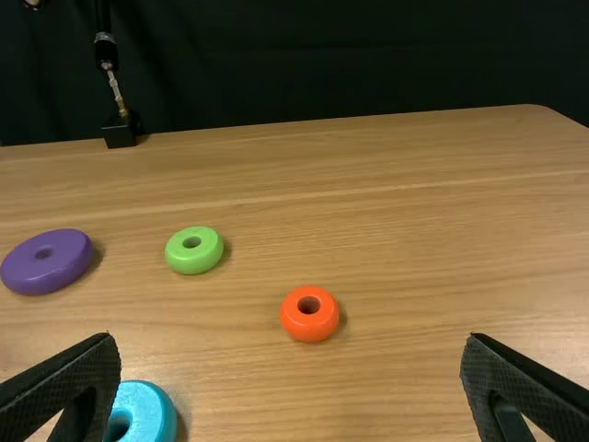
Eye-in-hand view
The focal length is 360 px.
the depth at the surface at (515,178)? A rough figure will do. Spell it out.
Seventeen inches.
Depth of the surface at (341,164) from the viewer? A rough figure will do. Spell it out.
Nineteen inches.
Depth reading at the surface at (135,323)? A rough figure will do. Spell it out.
Eleven inches.
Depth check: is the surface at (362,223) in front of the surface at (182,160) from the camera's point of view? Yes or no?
Yes.
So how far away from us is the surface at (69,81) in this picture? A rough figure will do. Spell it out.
Twenty-six inches.
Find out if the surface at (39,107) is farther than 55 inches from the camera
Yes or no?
No.
